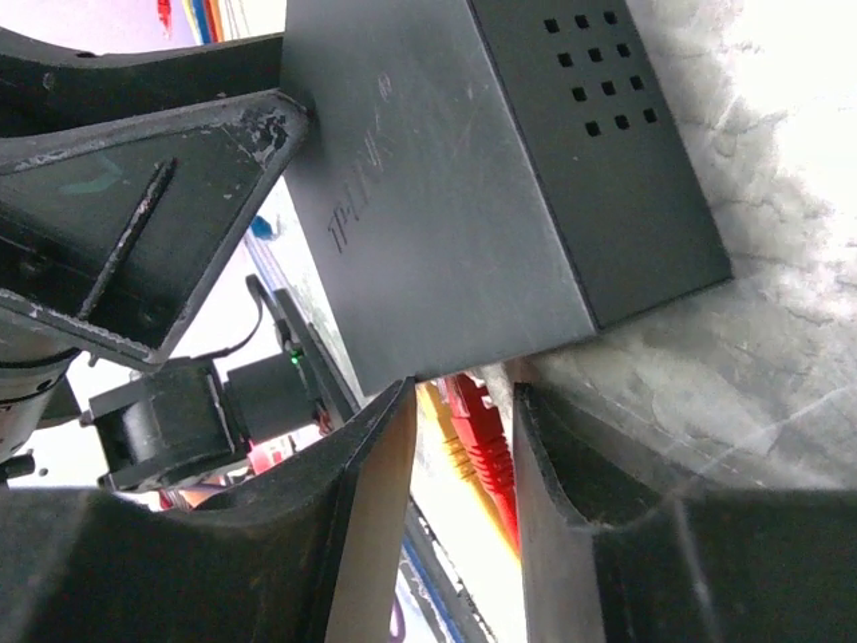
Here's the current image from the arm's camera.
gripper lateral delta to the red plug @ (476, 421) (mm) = right by 3
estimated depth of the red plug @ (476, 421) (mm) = 166
